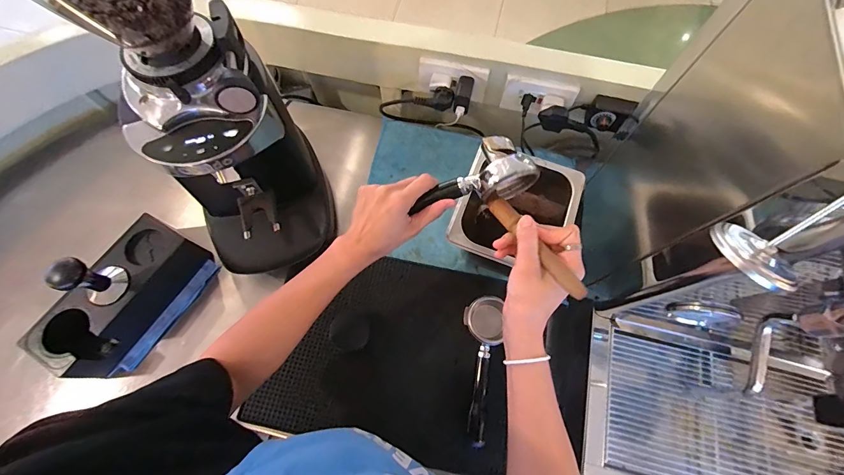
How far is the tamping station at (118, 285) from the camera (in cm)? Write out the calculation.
Endpoints: (171, 226), (47, 369)
Physical size: about 28.7 cm
Size in the image = sqrt((171 - 47)^2 + (369 - 226)^2) = 189 px
Focal length: about 350 px
Distance from the camera = focal length * physical size / size in the image = 350 * 28.7 / 189 = 53.1 cm
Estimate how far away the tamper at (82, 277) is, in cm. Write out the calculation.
Endpoints: (46, 273), (128, 289)
Physical size: about 11.6 cm
Size in the image = sqrt((128 - 46)^2 + (289 - 273)^2) = 84 px
Distance from the camera = focal length * physical size / size in the image = 350 * 11.6 / 84 = 48.3 cm
